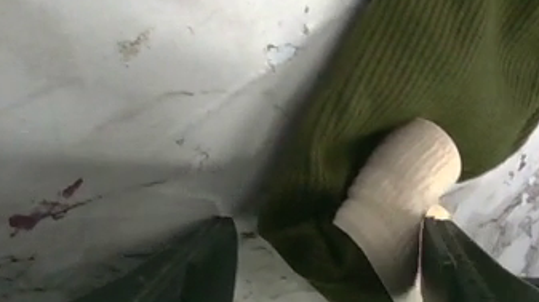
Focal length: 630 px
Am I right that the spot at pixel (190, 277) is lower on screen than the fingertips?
yes
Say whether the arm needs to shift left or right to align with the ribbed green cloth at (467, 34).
right
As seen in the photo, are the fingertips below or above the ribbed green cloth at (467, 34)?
below
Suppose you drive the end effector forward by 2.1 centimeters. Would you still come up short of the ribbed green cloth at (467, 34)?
yes
